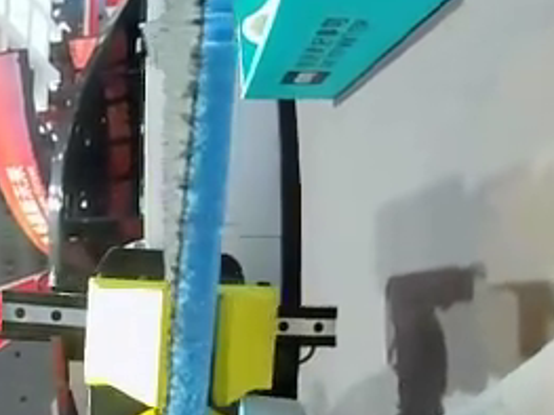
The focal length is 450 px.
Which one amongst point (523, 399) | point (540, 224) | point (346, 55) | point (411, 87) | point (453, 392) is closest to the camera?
point (523, 399)

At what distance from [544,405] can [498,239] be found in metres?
0.238

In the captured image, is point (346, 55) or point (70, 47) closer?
point (346, 55)

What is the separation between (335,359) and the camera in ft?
2.204

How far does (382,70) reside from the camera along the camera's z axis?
1.586 ft

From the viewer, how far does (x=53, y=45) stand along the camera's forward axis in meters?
6.438

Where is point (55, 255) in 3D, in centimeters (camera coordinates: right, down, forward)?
(-134.1, 28.3, 247.5)

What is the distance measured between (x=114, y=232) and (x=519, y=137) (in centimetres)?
259.4

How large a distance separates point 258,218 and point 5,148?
5176 millimetres

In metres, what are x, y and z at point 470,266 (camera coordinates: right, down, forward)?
(0.155, 0.042, 0.329)

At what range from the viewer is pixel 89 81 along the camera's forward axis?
2.478 m

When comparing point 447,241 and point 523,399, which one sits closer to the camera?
point 523,399

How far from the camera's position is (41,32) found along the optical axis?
6432mm

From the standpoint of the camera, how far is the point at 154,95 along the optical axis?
2.530 m

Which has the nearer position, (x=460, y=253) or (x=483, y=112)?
(x=483, y=112)

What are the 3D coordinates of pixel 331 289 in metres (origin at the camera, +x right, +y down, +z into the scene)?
(0.090, 0.129, 0.709)

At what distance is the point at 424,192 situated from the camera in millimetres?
409

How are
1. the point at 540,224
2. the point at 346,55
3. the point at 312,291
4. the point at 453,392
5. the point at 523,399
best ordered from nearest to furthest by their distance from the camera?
1. the point at 523,399
2. the point at 540,224
3. the point at 453,392
4. the point at 346,55
5. the point at 312,291

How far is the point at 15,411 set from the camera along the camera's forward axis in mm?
5484

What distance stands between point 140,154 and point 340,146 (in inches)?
85.13

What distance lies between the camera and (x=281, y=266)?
8.668 ft

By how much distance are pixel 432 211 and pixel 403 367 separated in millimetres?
167

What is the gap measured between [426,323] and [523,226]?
162mm
